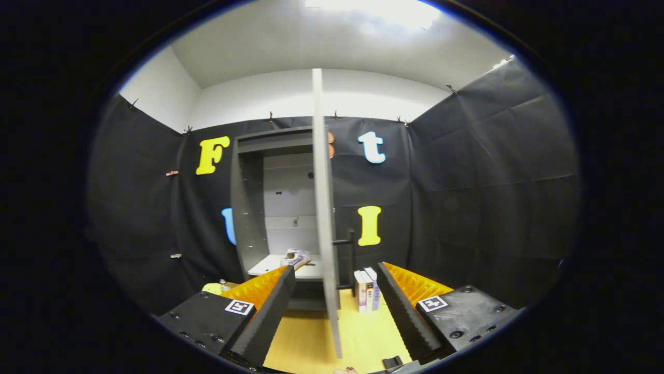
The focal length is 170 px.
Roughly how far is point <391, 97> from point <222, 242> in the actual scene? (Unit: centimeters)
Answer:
Around 151 cm.
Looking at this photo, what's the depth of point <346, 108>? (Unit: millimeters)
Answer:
Close to 934 mm.
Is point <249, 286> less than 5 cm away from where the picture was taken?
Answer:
No
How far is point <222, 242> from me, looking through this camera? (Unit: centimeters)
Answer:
About 77 cm from the camera.
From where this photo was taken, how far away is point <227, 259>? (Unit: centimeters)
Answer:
77 cm from the camera.
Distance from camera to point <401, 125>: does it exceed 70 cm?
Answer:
Yes
